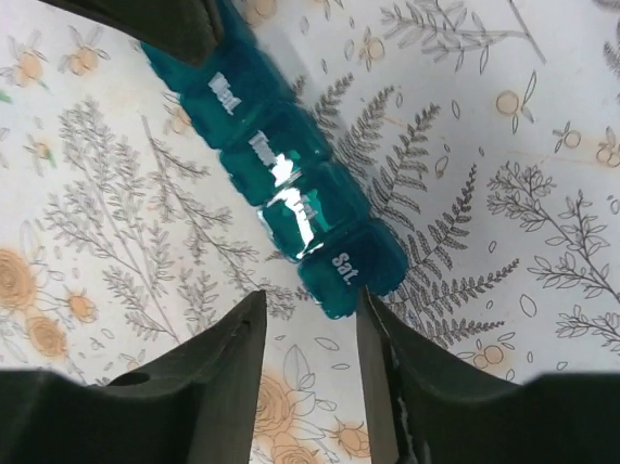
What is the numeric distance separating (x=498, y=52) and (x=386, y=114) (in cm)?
4.7

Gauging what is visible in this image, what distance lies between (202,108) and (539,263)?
15.2cm

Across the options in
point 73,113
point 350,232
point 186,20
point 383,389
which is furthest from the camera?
point 73,113

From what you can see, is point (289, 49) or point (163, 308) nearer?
point (289, 49)

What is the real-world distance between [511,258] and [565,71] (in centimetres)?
7.4

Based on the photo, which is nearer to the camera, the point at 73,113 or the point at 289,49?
the point at 289,49

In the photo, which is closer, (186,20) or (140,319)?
(186,20)

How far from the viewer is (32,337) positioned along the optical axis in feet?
0.873

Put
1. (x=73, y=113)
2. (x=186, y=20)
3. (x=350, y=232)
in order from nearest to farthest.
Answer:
(x=186, y=20)
(x=350, y=232)
(x=73, y=113)

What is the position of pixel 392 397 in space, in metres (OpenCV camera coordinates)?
(0.019, 0.038, 0.096)

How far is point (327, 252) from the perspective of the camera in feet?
0.563

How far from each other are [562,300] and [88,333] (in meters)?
0.251

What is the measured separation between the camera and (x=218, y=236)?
0.212 metres

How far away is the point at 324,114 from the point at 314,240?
0.056 meters

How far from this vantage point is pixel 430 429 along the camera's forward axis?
0.065 meters

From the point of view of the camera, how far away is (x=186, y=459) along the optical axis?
68 mm

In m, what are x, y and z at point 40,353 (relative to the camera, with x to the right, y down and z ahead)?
(-0.170, 0.077, 0.267)

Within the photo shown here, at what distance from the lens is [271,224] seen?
17.6 centimetres

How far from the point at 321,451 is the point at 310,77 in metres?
0.187

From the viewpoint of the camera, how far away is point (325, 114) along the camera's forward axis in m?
0.185

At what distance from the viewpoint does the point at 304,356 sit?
0.213 m

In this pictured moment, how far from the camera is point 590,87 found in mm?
155

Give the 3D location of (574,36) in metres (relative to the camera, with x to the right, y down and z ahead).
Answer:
(0.096, -0.071, 0.153)
